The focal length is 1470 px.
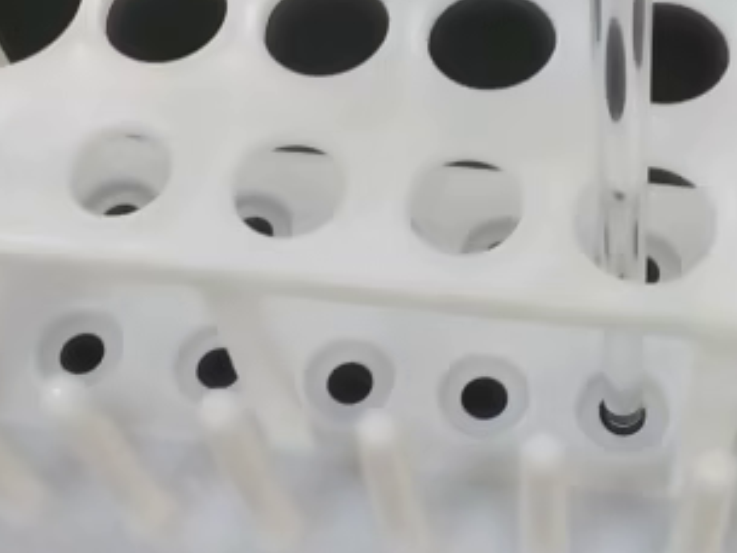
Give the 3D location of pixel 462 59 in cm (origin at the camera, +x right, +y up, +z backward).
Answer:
(2.3, 5.3, -35.3)

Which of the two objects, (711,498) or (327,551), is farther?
(327,551)

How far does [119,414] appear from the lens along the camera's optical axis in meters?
0.31

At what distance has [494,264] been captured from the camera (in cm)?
22.5

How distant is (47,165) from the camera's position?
0.796 ft

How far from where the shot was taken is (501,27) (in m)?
0.35

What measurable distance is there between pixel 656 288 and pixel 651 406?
8.5 centimetres

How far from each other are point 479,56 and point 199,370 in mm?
103

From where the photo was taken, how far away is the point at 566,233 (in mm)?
226

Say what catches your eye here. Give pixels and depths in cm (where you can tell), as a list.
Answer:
- glass rod (617, 97)
- white test tube rack (484, 363): 31.0 cm

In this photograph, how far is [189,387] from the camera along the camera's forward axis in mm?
315

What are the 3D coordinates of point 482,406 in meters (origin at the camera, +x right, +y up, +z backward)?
(0.024, -0.027, -0.307)

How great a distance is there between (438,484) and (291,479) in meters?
0.03

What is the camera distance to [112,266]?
0.23 m

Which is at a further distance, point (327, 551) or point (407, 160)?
point (327, 551)

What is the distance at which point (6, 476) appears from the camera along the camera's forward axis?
0.29 metres

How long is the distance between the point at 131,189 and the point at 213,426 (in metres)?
0.08

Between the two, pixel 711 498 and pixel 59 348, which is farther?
pixel 59 348
